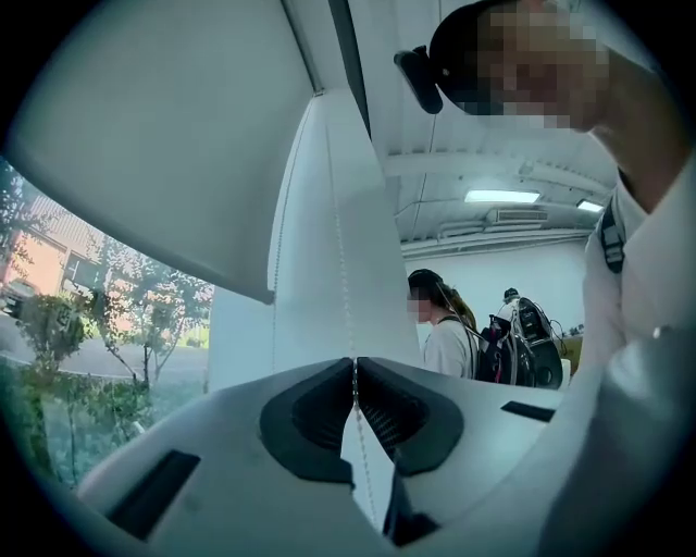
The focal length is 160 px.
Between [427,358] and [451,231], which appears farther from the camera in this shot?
[451,231]

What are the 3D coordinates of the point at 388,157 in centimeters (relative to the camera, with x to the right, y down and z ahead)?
(36.6, -115.9, 135.3)

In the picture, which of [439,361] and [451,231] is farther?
[451,231]

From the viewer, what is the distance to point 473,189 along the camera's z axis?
4.562 ft

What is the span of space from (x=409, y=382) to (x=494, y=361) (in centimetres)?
63.5

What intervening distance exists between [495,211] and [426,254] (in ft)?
4.366

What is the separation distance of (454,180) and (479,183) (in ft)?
1.261

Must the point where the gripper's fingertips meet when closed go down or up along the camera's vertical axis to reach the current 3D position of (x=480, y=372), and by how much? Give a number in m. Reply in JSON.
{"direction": "down", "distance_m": 0.289}

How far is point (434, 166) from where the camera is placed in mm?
1321

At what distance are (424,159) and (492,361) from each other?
5.598ft

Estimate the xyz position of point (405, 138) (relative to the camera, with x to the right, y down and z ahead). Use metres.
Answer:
(0.492, -1.259, 1.184)

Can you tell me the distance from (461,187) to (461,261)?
4.407 feet

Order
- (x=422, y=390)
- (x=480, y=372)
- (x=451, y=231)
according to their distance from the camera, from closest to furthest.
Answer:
(x=422, y=390) → (x=480, y=372) → (x=451, y=231)

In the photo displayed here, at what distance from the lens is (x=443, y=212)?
2.170 meters

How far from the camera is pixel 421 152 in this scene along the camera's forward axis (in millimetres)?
1311

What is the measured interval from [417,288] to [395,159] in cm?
133.9

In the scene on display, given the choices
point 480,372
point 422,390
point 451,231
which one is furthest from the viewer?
point 451,231

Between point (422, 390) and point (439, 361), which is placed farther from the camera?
point (439, 361)

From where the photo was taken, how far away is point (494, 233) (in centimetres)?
215.0

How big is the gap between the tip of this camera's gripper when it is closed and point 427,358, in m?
0.532

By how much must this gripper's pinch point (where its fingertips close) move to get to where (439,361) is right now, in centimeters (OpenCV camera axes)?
(29.5, 23.5, 37.1)

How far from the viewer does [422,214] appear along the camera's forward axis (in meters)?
2.237

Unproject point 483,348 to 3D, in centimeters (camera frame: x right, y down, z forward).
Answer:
(48.4, 26.2, 47.4)

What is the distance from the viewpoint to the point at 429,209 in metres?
2.125

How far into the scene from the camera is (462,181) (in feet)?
5.235

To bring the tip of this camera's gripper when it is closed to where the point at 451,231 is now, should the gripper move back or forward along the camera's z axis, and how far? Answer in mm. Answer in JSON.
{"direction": "forward", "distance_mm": 2239}

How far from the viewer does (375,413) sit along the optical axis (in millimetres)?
78
